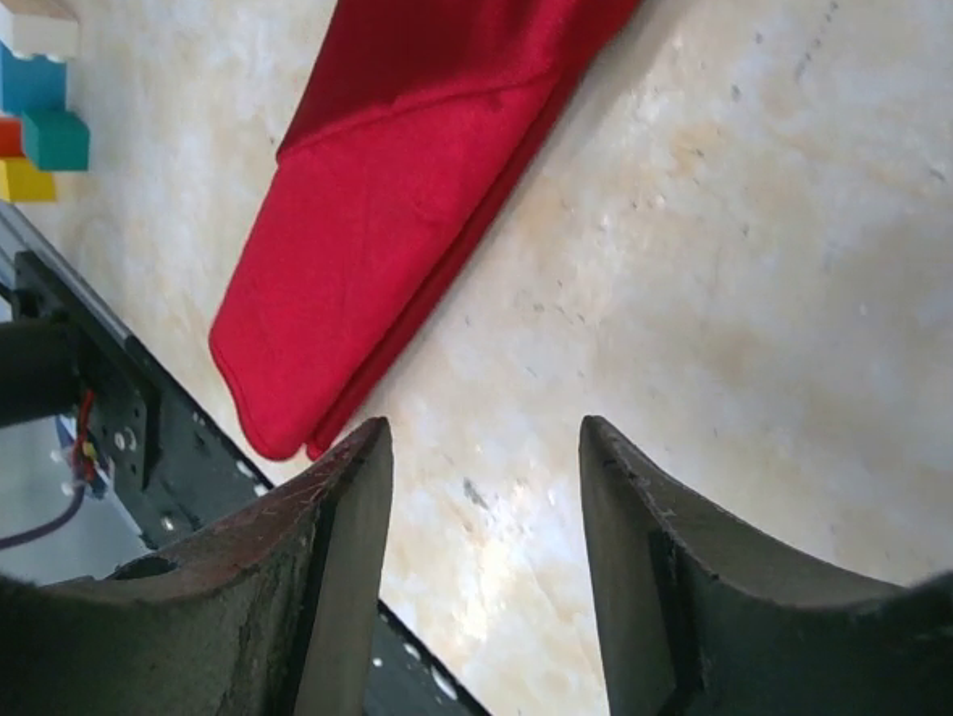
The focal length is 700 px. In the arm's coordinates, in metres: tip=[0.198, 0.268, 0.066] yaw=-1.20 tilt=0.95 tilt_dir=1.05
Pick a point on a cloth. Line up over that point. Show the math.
Cloth: pixel (472, 25)
Going straight down, the gripper lands at: (619, 381)
Error right in the picture: about -0.034 m
Error up in the picture: about 0.092 m
Picture right, in the arm's axes = (cos(yaw), sin(yaw)) = (cos(-1.20), sin(-1.20)) = (0.362, -0.932)
Picture up, in the arm's axes = (-sin(yaw), cos(yaw)) = (0.932, 0.362)
Move = error right * picture right + error up * picture up = -0.034 * (0.362, -0.932) + 0.092 * (0.932, 0.362) = (0.073, 0.065) m
Target = tip + move = (0.198, 0.268) + (0.073, 0.065) = (0.271, 0.333) m
Length of the move = sqrt(0.073^2 + 0.065^2) = 0.098 m
Lined up before the move (within 0.02 m)? 0.098 >= 0.02, so no
